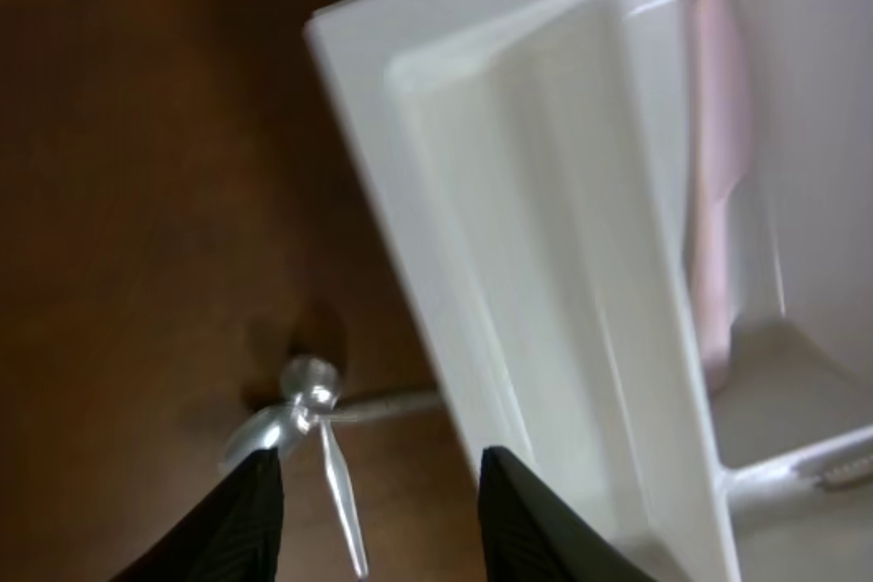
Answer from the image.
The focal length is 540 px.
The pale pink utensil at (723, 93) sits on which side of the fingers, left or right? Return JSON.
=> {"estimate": "right"}
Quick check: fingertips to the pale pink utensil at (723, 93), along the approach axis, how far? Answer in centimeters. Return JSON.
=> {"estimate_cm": 16.0}
